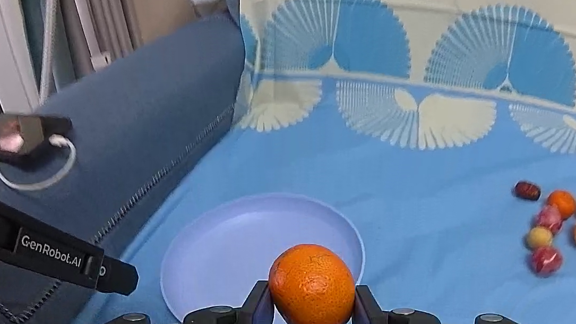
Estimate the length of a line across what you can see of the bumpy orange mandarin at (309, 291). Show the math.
Real size ≈ 2.7 cm
Opposite edges: (280, 313), (346, 265)
Apparent size = sqrt((346 - 280)^2 + (313 - 265)^2) = 82 px
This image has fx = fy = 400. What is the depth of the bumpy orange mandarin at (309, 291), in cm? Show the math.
Depth = focal length * real size / apparent size = 400 * 2.7 / 82 = 13.2 cm
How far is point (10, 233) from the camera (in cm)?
10.8
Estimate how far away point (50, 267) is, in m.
0.13
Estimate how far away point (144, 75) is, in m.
0.50
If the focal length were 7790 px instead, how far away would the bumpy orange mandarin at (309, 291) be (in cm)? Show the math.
Depth = focal length * real size / apparent size = 7790 * 2.7 / 82 = 256.5 cm
